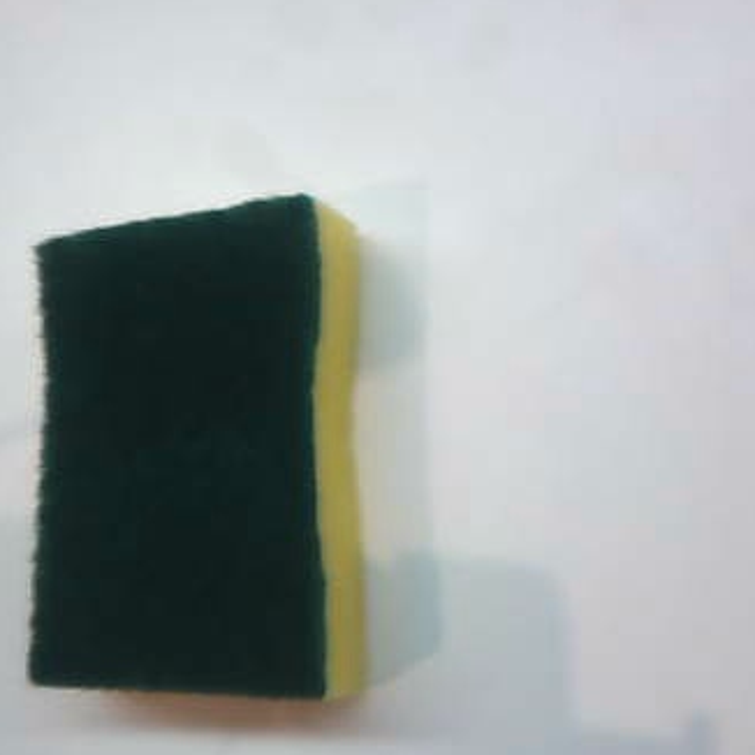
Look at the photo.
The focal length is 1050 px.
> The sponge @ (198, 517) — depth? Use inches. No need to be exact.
9 inches.
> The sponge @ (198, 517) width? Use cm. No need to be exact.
7 centimeters, roughly.
